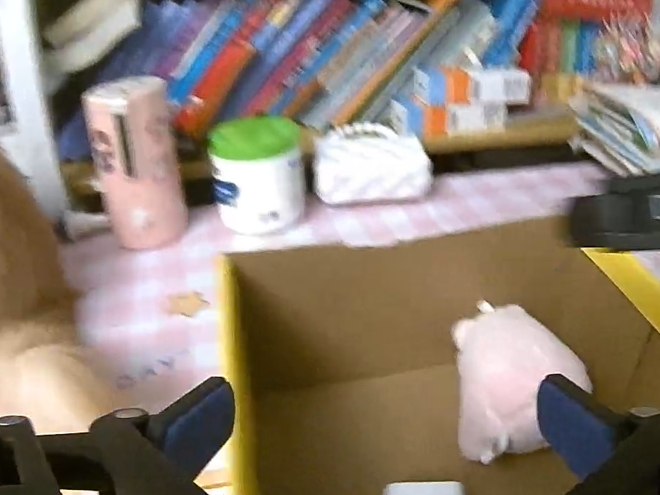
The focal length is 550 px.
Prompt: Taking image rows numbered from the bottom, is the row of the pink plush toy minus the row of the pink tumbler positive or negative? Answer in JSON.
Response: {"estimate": "negative"}

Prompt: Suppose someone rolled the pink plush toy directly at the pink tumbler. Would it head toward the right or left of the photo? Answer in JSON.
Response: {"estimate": "left"}

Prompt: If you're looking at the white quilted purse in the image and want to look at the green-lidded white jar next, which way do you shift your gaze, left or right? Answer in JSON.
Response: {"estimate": "left"}

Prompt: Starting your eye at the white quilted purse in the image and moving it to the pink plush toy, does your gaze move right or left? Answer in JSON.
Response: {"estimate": "right"}

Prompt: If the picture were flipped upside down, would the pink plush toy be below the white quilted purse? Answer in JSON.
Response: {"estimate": "no"}

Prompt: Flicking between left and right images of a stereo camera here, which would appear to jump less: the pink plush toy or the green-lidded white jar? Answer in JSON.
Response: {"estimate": "the green-lidded white jar"}

